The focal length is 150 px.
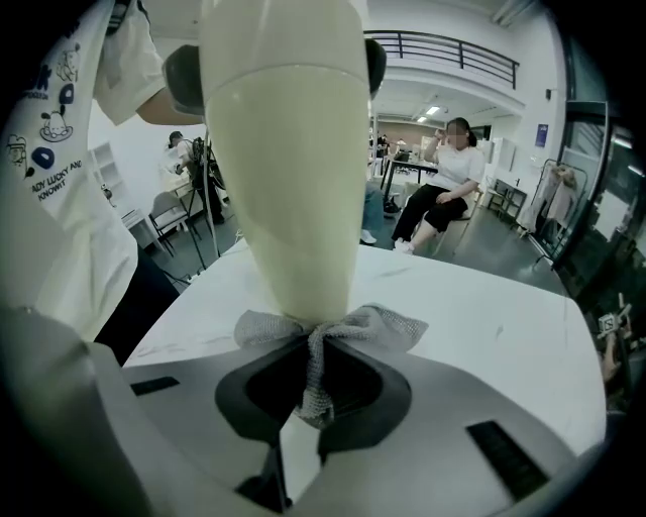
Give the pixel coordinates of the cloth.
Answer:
(328, 334)

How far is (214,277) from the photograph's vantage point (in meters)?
0.18

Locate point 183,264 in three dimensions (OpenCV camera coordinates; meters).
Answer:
(-1.560, 0.032, 1.403)

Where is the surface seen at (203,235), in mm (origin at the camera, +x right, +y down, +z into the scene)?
(-1636, -361, 1834)

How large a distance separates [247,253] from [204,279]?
71 millimetres

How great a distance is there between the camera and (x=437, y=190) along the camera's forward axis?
102.0 cm

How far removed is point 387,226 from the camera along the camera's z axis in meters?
1.68

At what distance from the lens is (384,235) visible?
5.131 feet

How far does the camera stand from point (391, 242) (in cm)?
145.7

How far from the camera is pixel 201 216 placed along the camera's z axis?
238.6cm

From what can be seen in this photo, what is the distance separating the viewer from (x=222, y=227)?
1.94 meters

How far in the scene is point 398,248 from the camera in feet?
3.89

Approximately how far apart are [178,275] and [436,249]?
8.834 ft
